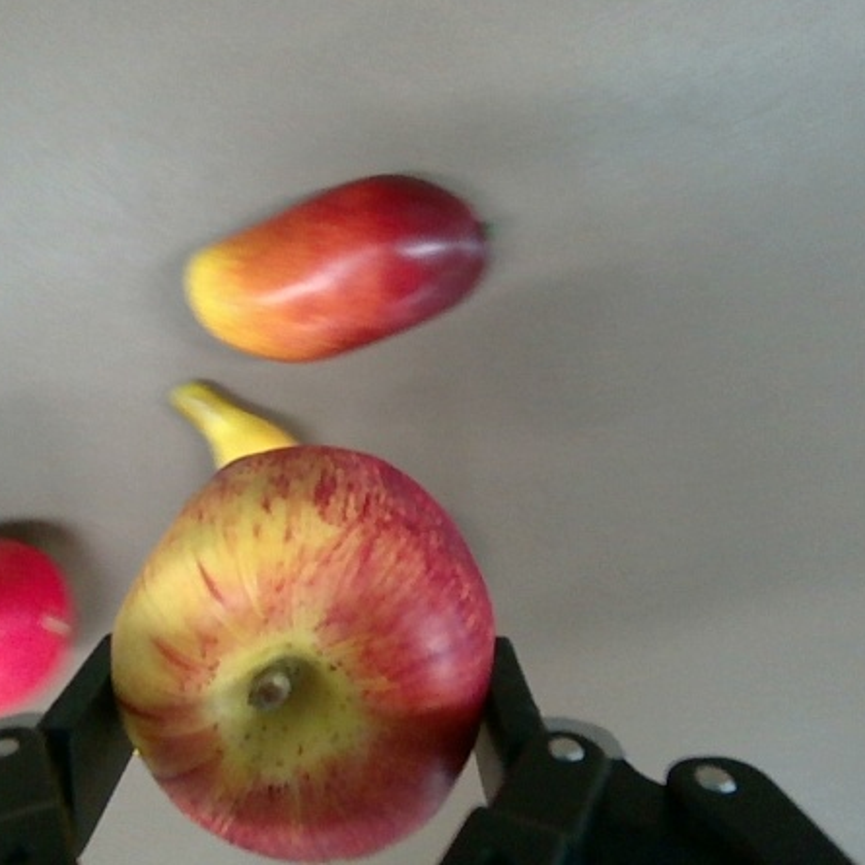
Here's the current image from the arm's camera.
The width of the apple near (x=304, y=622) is 6.4 cm.
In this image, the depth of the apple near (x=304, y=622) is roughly 12.1 cm.
